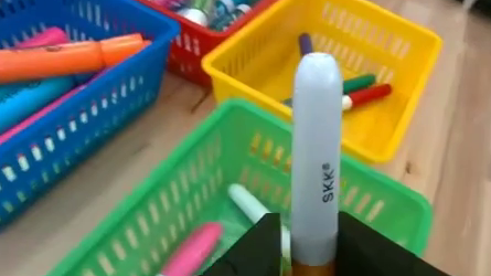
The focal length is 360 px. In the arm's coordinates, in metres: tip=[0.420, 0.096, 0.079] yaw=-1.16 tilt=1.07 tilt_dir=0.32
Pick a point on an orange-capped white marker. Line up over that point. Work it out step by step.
Orange-capped white marker: pixel (315, 188)
Where the gripper would land: (308, 230)
Offset right in the picture ≈ -0.006 m
Offset up in the picture ≈ -0.005 m, ignoring height (the point only appears above the landing spot because of the viewpoint)
Picture right, in the arm's axes = (cos(yaw), sin(yaw)) = (cos(-1.16), sin(-1.16)) = (0.399, -0.917)
Picture up, in the arm's axes = (-sin(yaw), cos(yaw)) = (0.917, 0.399)
Move = offset right × picture right + offset up × picture up = -0.006 × (0.399, -0.917) + (-0.005) × (0.917, 0.399) = (-0.007, 0.004) m
New position = tip + move = (0.420, 0.096) + (-0.007, 0.004) = (0.413, 0.100) m
Distance to move = √((-0.007)² + 0.004²) = 0.008 m
Already lined up (within 0.02 m)? 0.008 < 0.02, so yes
